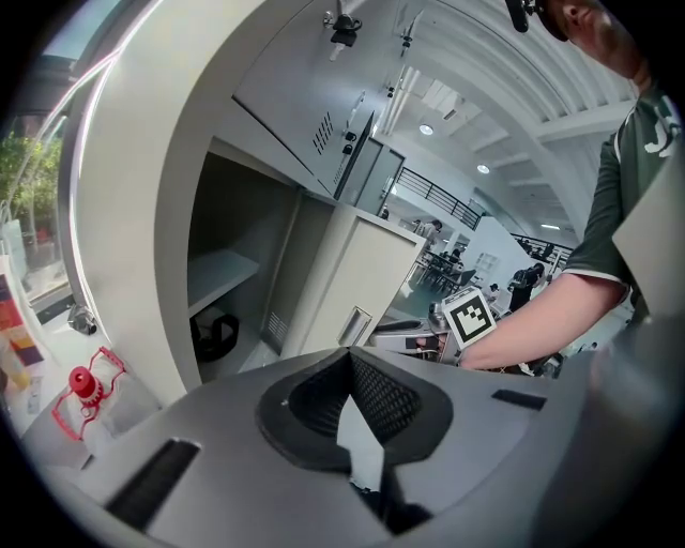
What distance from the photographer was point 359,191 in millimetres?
849

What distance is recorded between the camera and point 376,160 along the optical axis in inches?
31.03

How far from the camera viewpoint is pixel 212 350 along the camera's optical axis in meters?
0.303

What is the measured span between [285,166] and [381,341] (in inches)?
11.41

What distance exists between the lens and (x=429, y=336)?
8.44 inches

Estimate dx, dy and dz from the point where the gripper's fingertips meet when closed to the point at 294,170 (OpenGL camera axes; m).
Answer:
(-0.079, 0.206, -0.106)

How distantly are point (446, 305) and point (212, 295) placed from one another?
0.373m

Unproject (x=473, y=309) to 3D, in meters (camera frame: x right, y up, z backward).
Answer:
(0.185, -0.054, -0.189)

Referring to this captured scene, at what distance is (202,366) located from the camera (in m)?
0.269

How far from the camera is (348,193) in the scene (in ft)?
2.786

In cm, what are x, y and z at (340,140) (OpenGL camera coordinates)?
(-0.4, 33.1, -34.4)

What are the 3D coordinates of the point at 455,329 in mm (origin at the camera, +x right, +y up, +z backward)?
(157, -80, -192)

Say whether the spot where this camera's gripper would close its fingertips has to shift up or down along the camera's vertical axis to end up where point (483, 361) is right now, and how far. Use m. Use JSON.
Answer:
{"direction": "down", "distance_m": 0.089}

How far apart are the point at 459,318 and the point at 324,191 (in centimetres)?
45.3

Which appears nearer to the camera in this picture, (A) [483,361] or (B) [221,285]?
(A) [483,361]

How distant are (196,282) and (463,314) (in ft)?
1.409

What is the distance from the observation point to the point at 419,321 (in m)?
0.268

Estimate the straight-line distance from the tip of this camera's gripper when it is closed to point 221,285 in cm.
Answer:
27.2

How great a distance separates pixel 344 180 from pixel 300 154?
0.702 metres

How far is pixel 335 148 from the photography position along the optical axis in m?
0.339

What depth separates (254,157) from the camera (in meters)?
0.126

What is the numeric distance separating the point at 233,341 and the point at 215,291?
0.219 m
